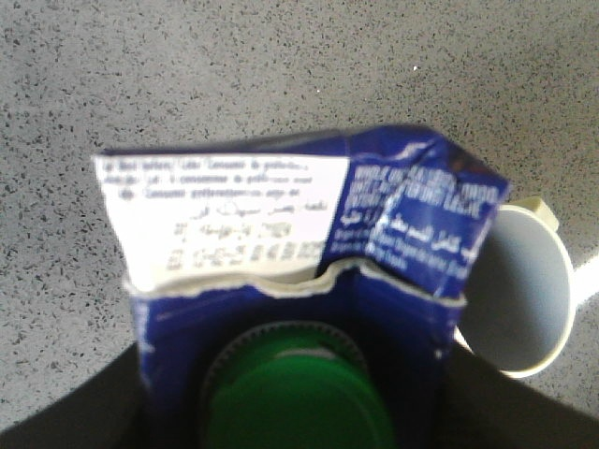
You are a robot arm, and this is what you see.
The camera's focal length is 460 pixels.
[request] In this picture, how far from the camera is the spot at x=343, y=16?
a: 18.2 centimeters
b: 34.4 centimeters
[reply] b
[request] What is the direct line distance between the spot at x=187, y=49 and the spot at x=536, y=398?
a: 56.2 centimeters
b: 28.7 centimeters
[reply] b
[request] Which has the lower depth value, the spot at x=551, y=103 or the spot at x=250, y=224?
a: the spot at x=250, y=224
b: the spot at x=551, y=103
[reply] a
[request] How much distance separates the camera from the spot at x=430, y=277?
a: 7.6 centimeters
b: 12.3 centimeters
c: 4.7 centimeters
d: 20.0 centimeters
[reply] a
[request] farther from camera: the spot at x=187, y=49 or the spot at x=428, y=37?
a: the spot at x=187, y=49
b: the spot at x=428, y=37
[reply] b
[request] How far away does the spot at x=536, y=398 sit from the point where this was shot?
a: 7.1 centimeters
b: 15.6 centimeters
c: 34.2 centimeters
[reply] a
